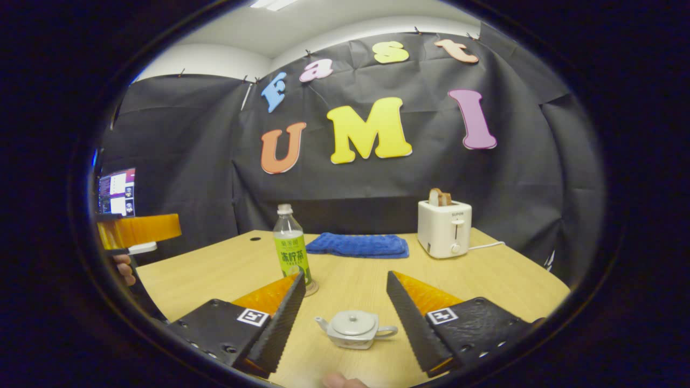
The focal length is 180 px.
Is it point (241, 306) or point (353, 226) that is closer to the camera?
point (241, 306)

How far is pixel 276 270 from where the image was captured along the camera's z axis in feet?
1.386

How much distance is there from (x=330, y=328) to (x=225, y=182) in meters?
1.096

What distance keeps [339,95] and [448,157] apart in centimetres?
60.9

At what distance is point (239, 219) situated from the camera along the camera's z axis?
3.047ft

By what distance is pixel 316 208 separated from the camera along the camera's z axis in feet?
2.529

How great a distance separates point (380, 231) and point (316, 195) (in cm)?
32.9

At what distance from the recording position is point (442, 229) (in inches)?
15.70

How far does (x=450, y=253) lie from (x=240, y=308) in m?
0.485

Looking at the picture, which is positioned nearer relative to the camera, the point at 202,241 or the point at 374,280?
the point at 374,280

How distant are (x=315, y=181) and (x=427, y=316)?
742 millimetres

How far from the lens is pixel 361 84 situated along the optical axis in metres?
0.686

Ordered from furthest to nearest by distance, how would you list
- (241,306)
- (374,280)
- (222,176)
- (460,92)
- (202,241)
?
(222,176), (202,241), (460,92), (374,280), (241,306)

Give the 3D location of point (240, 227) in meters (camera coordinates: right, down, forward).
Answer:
(-0.663, 0.213, 0.930)

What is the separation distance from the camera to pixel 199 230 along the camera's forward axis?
74.5cm

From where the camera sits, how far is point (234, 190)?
0.934 m

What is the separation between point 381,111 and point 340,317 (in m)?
0.771

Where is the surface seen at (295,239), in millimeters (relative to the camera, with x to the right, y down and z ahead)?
(-96, 90, 312)

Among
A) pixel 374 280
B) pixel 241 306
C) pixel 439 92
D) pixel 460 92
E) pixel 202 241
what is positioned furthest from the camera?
pixel 202 241

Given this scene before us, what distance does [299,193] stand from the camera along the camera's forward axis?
79.6 cm

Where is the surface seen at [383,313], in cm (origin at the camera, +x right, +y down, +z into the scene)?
(6.4, 22.9, 23.4)

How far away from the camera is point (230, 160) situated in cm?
94.1

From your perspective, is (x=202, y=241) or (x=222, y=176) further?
(x=222, y=176)
